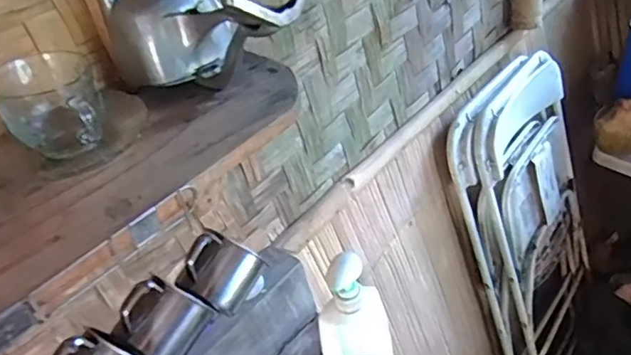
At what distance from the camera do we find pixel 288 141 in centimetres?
86.4

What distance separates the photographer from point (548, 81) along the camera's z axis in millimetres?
1309

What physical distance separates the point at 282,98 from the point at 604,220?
162.3 cm

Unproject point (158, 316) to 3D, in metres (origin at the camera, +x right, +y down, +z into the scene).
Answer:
(-0.131, 0.118, 0.489)

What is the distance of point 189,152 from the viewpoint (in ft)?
1.753

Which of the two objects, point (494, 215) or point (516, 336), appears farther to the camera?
point (516, 336)

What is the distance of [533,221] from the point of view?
1.295 meters

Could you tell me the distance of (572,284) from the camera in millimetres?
1612

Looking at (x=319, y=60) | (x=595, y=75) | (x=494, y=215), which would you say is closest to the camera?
(x=319, y=60)

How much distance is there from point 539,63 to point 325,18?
2.263 ft

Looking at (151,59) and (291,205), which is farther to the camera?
(291,205)

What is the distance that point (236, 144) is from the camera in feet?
1.790

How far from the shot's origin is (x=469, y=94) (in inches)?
48.23

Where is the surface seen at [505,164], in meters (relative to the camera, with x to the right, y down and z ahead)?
(0.446, -0.030, 1.232)

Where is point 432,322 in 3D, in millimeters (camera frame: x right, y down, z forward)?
(267, 329, 1208)

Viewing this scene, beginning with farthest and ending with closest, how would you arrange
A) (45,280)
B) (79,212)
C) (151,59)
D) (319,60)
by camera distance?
(319,60) > (151,59) > (79,212) > (45,280)

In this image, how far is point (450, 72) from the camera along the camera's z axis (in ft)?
3.843

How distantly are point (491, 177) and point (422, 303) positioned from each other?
12.41 inches

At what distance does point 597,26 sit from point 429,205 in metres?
1.002

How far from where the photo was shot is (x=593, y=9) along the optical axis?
165.0cm

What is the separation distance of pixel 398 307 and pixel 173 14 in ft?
2.517

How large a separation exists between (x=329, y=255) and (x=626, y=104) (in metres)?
1.003

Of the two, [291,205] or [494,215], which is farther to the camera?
[494,215]
